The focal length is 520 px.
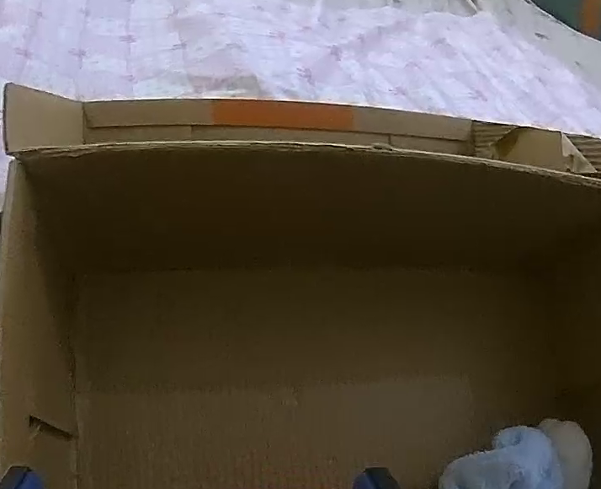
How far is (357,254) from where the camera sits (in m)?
0.255

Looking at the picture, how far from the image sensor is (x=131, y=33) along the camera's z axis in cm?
64.0

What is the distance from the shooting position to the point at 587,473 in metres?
0.216

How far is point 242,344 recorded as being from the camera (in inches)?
9.45

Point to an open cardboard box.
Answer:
(337, 200)

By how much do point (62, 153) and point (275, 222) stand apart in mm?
93

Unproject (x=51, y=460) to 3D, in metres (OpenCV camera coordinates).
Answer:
(-0.088, 0.076, 0.158)

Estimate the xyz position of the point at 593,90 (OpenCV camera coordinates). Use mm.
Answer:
(532, -291, 800)

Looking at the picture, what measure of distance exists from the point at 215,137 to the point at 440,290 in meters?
0.169

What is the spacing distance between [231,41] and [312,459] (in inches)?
19.36

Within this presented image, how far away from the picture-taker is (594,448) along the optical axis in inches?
9.39

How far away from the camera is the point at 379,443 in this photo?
0.769 ft

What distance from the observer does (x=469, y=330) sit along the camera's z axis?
0.897ft

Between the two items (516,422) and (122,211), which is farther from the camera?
(516,422)

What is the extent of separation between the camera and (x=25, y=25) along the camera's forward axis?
20.37 inches

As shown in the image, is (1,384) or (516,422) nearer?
(1,384)

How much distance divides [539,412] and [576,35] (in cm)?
114.1

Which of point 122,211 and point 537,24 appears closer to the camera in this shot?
point 122,211
